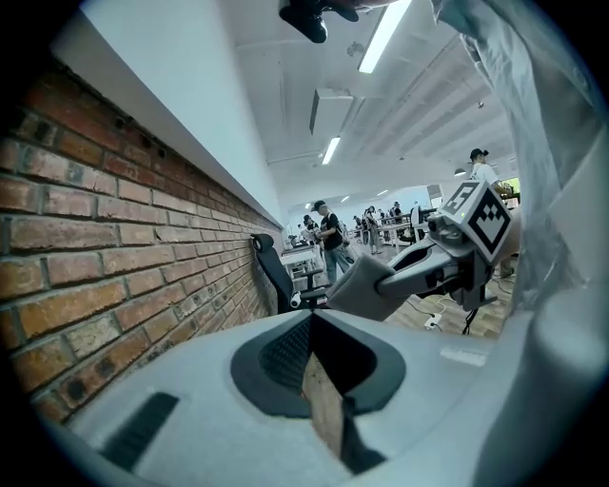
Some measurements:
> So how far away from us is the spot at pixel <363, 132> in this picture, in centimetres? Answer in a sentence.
Along the camera's viewing axis, the spot at pixel <363, 132> is 281.8 centimetres out.
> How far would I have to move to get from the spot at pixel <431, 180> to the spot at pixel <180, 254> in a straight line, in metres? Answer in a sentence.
In the real scene, the spot at pixel <431, 180> and the spot at pixel <180, 254> are separated by 6.965 metres, point to point.
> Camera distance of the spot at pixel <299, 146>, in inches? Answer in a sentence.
The z-distance from the camera to the spot at pixel <299, 146> is 112.4 inches.
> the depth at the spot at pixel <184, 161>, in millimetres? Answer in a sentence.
The spot at pixel <184, 161> has a depth from the camera of 446 millimetres.
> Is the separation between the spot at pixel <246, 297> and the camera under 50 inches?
yes
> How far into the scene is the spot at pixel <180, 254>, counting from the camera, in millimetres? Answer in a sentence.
In this image, the depth of the spot at pixel <180, 254> is roughly 391 millimetres.
